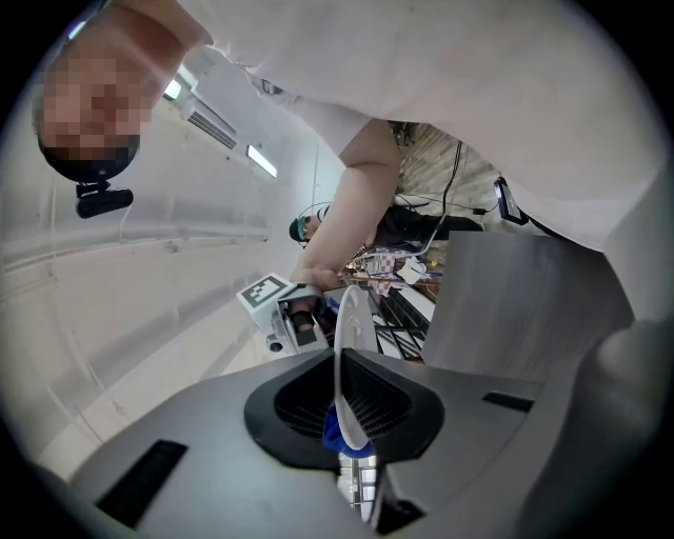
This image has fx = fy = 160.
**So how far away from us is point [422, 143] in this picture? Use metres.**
2.410

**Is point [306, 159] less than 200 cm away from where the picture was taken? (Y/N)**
N

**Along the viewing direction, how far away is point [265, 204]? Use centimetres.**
388.0

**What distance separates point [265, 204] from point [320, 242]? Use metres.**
4.422

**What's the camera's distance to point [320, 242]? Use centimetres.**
26.2

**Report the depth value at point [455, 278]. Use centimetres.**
69.5

